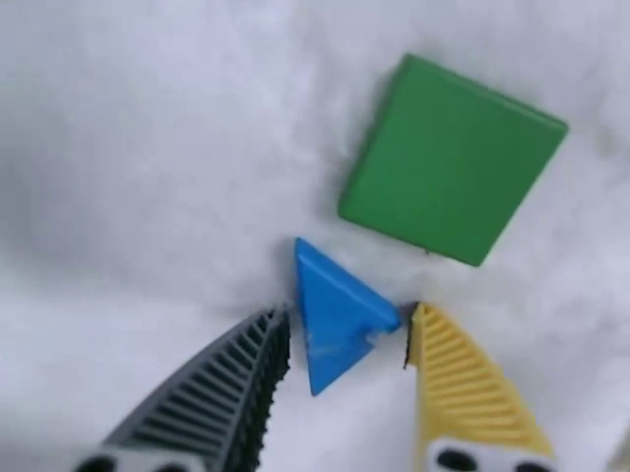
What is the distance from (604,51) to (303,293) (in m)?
0.091

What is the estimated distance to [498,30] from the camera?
9.8cm

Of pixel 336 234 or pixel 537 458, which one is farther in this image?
pixel 336 234

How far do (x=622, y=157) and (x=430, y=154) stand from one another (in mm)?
49

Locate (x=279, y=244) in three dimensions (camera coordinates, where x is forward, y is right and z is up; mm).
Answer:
(122, -10, -2)

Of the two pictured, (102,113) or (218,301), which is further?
(218,301)

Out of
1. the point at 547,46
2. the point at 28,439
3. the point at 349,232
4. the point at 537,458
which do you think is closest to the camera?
the point at 537,458

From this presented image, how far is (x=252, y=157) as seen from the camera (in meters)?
0.112

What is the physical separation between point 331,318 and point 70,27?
9.4 cm

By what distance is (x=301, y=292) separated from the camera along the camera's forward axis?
12.0cm

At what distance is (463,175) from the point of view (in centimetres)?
10.6

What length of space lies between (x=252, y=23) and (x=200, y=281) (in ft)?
0.227

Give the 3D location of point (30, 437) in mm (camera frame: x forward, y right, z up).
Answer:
(153, -98, -69)

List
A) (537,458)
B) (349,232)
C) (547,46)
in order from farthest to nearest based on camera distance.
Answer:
(349,232), (547,46), (537,458)

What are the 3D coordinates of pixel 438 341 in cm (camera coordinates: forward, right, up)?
(10.8, 3.0, -2.5)

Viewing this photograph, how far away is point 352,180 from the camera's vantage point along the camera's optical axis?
110 millimetres

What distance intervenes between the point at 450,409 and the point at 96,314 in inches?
4.04

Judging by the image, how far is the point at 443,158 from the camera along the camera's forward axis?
104 millimetres

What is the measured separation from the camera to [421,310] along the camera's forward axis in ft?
0.397

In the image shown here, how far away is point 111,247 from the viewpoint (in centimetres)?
12.4

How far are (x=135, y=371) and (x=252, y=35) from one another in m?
0.106

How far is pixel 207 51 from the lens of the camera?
10.2cm
